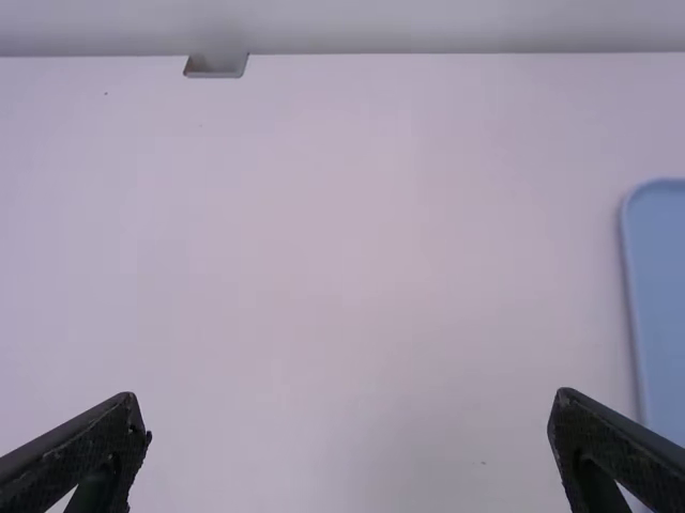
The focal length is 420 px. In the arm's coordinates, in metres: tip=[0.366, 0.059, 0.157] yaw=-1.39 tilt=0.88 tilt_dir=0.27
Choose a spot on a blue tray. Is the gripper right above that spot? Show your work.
Blue tray: at (653, 216)
Spot straight below the gripper: (383, 437)
Offset right in the picture ≈ 0.204 m
Offset up in the picture ≈ 0.146 m
Picture right, in the arm's axes = (cos(yaw), sin(yaw)) = (cos(-1.39), sin(-1.39)) = (0.180, -0.984)
Picture up, in the arm's axes = (-sin(yaw), cos(yaw)) = (0.984, 0.180)
Move = offset right * picture right + offset up * picture up = 0.204 * (0.180, -0.984) + 0.146 * (0.984, 0.180) = (0.180, -0.174) m
Goal = tip + move = (0.366, 0.059) + (0.180, -0.174) = (0.546, -0.115) m
Length of the move = sqrt(0.180^2 + (-0.174)^2) = 0.250 m
Lined up (within 0.02 m)? 0.250 >= 0.02, so no
